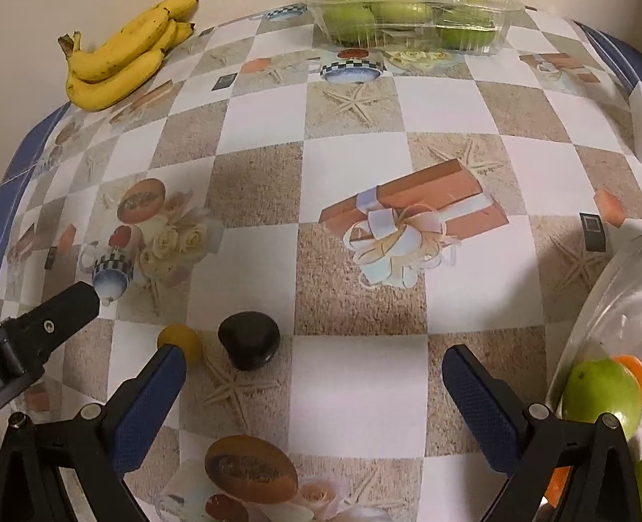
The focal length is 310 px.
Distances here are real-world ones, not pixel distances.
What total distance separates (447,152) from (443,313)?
0.318 ft

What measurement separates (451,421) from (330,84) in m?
0.233

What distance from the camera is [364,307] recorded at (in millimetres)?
148

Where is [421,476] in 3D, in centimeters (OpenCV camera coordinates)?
(4.9, 10.3, 11.3)

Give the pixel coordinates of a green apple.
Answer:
[603, 397]

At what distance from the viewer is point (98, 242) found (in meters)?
0.202

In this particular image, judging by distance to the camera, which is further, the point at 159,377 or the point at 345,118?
the point at 345,118

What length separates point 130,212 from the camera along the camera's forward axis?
7.99 inches

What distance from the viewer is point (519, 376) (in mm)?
120

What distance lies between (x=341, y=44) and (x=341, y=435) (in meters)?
0.295

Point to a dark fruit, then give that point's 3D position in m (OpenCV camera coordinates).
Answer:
[249, 340], at (-0.032, 0.036, 0.131)

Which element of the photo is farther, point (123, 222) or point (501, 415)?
point (123, 222)

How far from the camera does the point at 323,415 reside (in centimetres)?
13.3

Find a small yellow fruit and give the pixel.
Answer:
(180, 340)

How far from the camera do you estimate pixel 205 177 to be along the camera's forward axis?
7.74 inches

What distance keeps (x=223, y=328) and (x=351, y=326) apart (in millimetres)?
62

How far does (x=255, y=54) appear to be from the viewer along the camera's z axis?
0.245 meters

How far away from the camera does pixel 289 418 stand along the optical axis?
0.136 metres

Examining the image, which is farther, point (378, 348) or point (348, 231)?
point (348, 231)

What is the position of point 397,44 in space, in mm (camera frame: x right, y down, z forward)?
(69, -189, 211)
